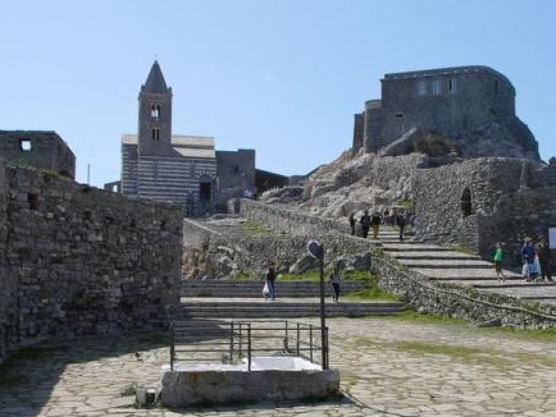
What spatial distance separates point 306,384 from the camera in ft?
31.2

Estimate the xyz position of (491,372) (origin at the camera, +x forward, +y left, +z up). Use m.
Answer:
(11.47, -3.25, -2.51)

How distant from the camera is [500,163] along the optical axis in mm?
30051

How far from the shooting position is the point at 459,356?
1345 centimetres

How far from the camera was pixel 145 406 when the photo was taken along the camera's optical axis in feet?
30.5

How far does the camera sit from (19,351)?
15154mm

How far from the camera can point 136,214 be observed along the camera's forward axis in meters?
19.2

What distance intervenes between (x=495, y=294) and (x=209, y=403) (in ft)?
41.1

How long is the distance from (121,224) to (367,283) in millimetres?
11098

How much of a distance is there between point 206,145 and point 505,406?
2295 inches

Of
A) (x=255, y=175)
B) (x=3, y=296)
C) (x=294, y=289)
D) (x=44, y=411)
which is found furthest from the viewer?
(x=255, y=175)

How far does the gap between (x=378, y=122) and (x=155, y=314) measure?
4133cm

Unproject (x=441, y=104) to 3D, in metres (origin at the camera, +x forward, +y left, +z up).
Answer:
(57.61, -12.29, 7.85)

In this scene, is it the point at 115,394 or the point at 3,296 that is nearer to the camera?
the point at 115,394

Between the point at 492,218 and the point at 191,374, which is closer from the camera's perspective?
the point at 191,374

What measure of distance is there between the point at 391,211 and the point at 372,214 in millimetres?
1599

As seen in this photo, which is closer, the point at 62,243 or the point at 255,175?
the point at 62,243

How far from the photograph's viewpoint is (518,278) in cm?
2488

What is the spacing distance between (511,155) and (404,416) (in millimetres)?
48086

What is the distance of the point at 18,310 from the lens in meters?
15.8

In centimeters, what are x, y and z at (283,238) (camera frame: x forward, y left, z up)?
(3313, -27, -130)

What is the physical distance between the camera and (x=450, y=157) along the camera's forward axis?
47513mm

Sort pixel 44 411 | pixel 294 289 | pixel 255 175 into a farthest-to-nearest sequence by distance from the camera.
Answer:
pixel 255 175 → pixel 294 289 → pixel 44 411
